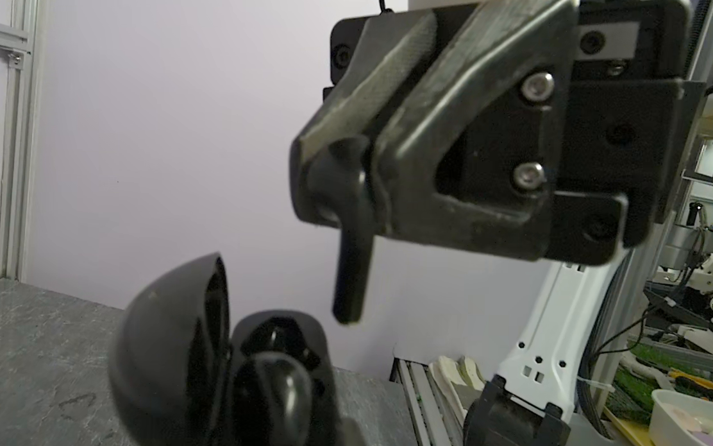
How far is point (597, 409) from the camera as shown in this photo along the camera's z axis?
0.773 m

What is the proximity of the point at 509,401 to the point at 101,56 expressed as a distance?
73.7 centimetres

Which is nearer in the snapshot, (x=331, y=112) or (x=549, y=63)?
(x=331, y=112)

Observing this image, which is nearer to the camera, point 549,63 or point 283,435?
point 283,435

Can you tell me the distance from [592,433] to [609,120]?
2.412 ft

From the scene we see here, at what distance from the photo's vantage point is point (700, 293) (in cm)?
130.8

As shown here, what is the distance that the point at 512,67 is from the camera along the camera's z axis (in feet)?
0.351

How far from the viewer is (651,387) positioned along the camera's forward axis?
889 mm

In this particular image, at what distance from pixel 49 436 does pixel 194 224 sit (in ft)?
1.250

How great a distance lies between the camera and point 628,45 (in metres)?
0.133

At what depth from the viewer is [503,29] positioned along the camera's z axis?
4.24 inches

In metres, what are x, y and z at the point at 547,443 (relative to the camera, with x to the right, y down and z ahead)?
(0.156, 0.175, 0.419)

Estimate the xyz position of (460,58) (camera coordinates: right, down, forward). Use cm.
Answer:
(2.2, -3.4, 10.0)

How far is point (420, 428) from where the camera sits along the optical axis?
2.035 ft

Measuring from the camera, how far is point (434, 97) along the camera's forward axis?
8.7 centimetres

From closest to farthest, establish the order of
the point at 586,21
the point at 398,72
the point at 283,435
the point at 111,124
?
the point at 283,435
the point at 398,72
the point at 586,21
the point at 111,124

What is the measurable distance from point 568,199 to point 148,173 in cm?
70.9
